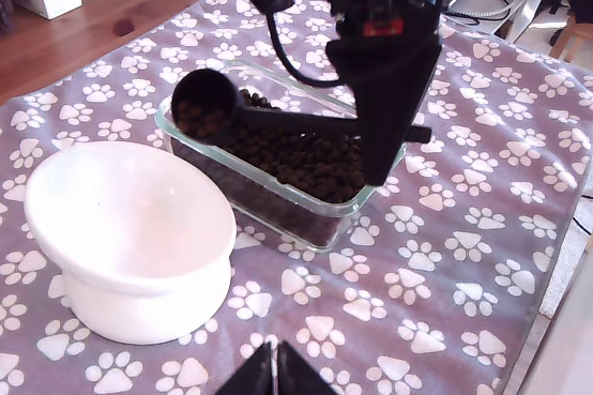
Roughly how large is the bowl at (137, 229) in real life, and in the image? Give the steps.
Physical size ≈ 14.6 cm
Opposite edges: (92, 143), (189, 331)
Apparent size = √((189 − 92)² + (331 − 143)²) = 212 px
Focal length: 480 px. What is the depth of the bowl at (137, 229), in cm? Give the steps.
Depth = focal length × physical size ÷ apparent size = 480 × 14.6 ÷ 212 = 33.1 cm
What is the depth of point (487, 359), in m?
0.34
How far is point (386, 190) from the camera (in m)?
0.44
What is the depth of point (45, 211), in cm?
28.6
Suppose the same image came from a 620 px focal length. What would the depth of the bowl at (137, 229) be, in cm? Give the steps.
Depth = focal length × physical size ÷ apparent size = 620 × 14.6 ÷ 212 = 42.7 cm
